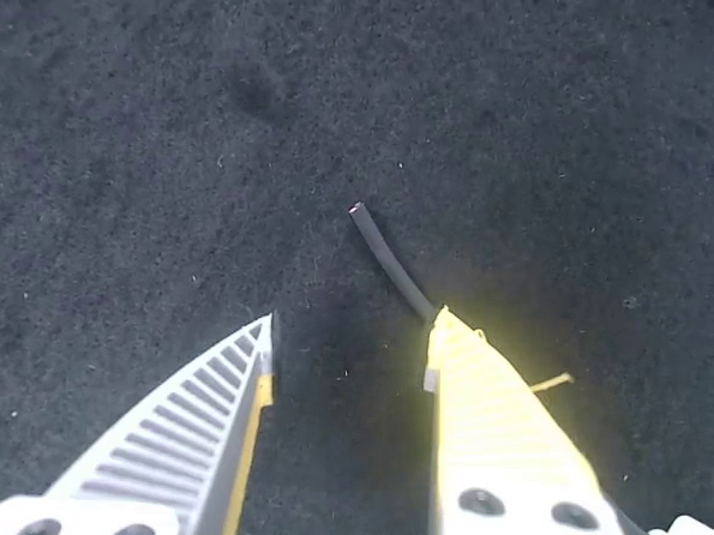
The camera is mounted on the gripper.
Give me the depth of the surface at [361, 186]. (in cm) Round it. Approximately 15 cm.
I'd like the distance from the camera to the surface at [373, 374]. (in cm) Round it. Approximately 15 cm.
Could you estimate how far the surface at [208, 511] is from the camera, in cm? Round it. It's about 8 cm away.
Report the depth value at the surface at [447, 365]. (in cm) Round it. Around 11 cm.
Measure the straight-line distance from the surface at [402, 506] to the surface at [306, 168]. (in cm) Round it. 10 cm
Give an estimate of the distance between the surface at [373, 374] and the surface at [208, 511]. (in cm) Round it. Looks like 8 cm.
the depth at the surface at [402, 506], in cm? Round it. Looks like 16 cm.
The surface at [447, 365] to the surface at [361, 186], how far, in cm? Round it. About 6 cm apart.
